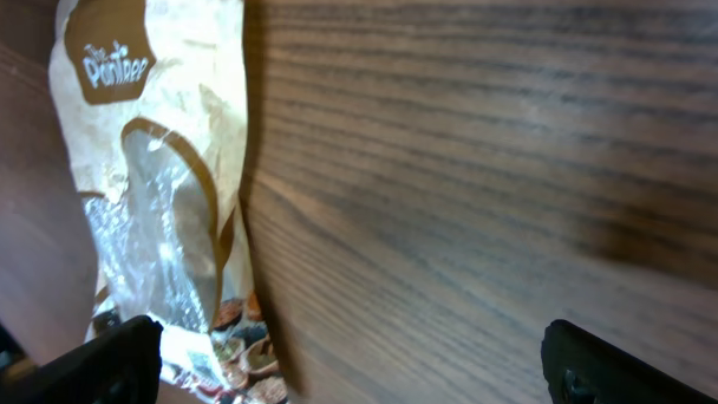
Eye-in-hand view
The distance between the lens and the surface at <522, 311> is 125mm.
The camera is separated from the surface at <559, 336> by 87mm.
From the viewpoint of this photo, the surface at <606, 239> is 106mm away.
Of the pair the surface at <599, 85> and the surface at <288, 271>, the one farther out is the surface at <288, 271>.
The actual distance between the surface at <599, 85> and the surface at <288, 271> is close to 142mm.
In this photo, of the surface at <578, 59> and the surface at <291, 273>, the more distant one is the surface at <291, 273>.
